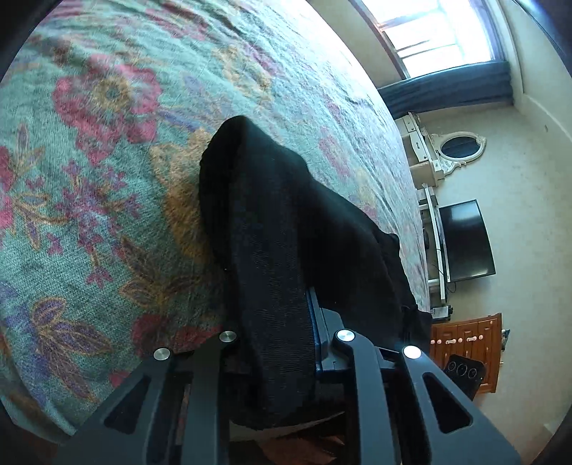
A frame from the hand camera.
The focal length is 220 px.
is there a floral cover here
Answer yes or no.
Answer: Yes.
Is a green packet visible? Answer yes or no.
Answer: No.
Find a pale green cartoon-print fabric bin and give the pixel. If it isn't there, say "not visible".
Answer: not visible
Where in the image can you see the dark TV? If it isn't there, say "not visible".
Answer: (x=464, y=243)
